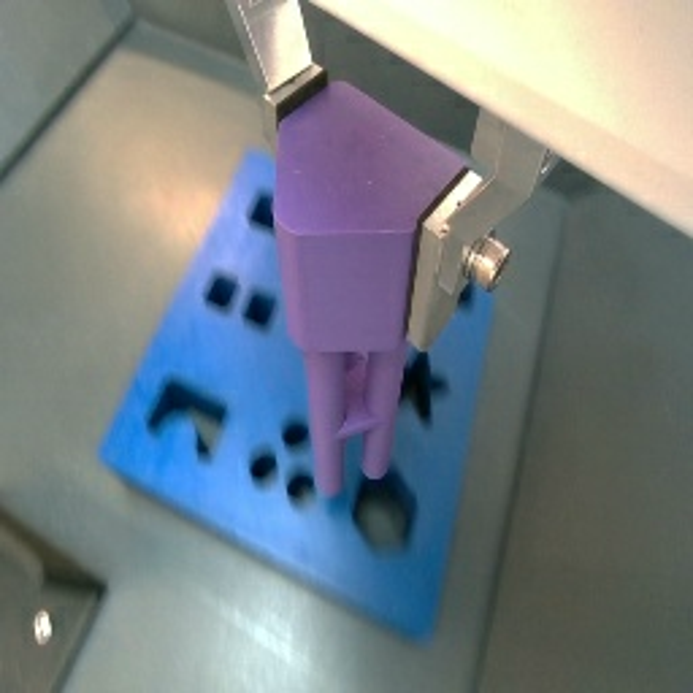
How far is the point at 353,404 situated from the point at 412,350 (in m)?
0.116

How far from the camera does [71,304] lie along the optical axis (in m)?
0.375

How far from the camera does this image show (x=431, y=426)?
0.288m

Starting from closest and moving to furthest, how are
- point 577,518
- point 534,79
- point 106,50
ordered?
point 534,79, point 577,518, point 106,50

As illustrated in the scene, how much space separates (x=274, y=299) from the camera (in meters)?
0.324

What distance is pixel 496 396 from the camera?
1.138ft

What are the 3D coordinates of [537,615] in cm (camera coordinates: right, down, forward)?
(12.5, 12.8, 26.4)

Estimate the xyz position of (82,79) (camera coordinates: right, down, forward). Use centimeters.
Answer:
(-29.3, -22.9, 47.9)

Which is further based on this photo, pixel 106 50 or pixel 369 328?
pixel 106 50

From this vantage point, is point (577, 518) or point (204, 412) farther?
point (204, 412)

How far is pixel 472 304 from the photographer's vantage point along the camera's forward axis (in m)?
0.324

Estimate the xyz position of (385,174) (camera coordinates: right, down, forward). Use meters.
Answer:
(0.013, -0.036, 0.117)

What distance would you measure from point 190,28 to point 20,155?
216 millimetres

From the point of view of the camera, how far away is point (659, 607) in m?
0.219

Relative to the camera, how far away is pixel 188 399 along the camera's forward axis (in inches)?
12.30

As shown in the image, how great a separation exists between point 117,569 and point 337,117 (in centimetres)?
28.6

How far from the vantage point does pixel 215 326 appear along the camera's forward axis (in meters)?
0.312

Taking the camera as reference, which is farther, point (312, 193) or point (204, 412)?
point (204, 412)

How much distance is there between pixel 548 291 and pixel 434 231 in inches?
12.89

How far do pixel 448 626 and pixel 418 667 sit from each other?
0.029m

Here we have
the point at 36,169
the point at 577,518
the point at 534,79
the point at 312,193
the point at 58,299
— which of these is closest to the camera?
the point at 534,79

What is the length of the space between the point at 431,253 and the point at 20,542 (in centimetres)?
27.1

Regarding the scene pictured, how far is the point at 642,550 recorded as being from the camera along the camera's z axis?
0.236 metres
